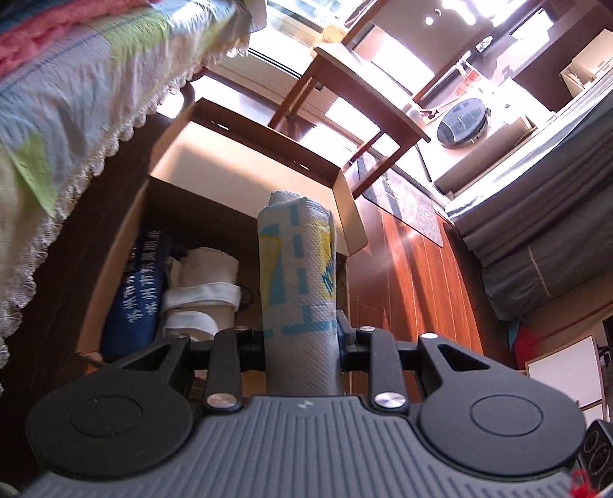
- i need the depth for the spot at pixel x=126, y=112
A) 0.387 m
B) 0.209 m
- A
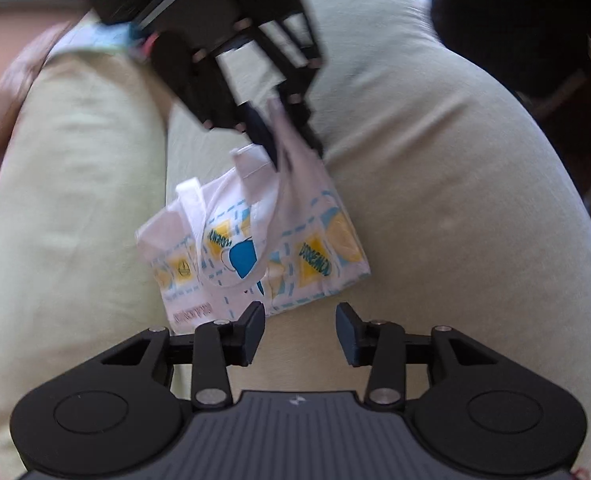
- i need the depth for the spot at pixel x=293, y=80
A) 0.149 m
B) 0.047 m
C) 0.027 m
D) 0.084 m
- A
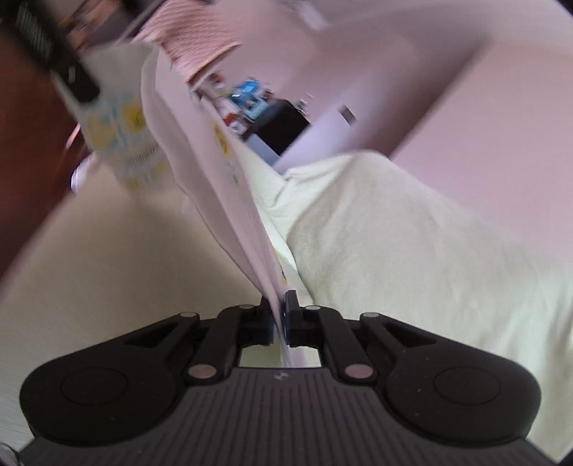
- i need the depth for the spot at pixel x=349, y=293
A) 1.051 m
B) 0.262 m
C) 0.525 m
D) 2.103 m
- C
